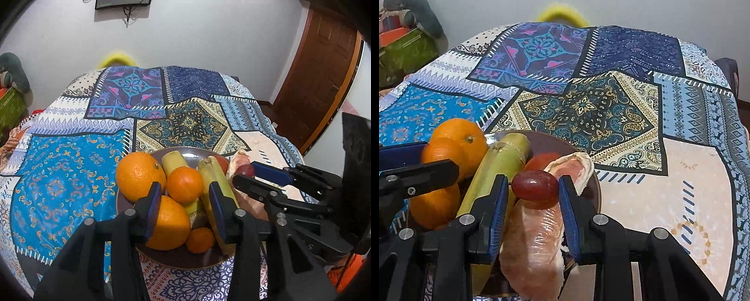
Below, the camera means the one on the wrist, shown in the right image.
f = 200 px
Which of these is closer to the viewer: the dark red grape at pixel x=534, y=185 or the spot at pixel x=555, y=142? The dark red grape at pixel x=534, y=185 is nearer the lens.
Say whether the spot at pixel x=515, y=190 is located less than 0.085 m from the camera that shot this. Nope
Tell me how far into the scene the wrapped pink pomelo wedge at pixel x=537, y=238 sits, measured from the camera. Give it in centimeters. Around 12.0 cm.
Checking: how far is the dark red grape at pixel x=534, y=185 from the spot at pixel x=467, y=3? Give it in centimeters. Best guess: 141.5 cm.
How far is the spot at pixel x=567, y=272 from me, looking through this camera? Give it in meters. Estimated at 0.145 m.
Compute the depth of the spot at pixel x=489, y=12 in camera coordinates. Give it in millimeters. Close to 1008 mm.
